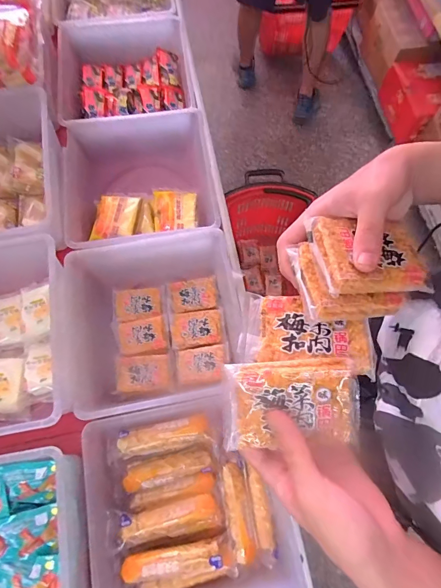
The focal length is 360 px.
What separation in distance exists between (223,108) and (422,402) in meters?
1.878

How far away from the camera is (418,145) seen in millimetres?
318

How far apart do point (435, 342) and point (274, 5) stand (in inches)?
74.55

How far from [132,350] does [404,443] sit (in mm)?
501

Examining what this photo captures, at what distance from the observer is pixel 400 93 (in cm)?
155.1

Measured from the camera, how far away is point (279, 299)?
13.06 inches

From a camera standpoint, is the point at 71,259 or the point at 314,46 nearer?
the point at 71,259

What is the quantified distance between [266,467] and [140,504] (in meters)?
0.414

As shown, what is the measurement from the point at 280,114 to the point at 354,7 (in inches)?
22.55

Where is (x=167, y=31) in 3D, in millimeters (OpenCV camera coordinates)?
(-129, -640, 869)

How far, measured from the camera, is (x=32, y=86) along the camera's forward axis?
67.2cm

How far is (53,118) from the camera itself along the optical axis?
0.747 metres

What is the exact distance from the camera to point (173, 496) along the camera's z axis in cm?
60.9

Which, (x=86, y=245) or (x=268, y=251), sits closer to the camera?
(x=86, y=245)

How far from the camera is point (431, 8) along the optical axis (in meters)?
1.427

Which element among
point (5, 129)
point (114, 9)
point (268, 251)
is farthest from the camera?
point (268, 251)

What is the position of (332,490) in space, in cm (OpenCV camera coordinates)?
(8.3, 14.5, 26.4)

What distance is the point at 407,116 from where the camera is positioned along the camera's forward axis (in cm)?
153.8

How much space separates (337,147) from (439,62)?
0.514 meters

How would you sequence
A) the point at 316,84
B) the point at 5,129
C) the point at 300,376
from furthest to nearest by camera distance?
the point at 316,84 → the point at 5,129 → the point at 300,376

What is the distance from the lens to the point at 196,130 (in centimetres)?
80.8

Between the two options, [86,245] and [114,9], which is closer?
[86,245]

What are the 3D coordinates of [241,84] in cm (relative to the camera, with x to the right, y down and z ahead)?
(11.3, -112.5, 191.5)
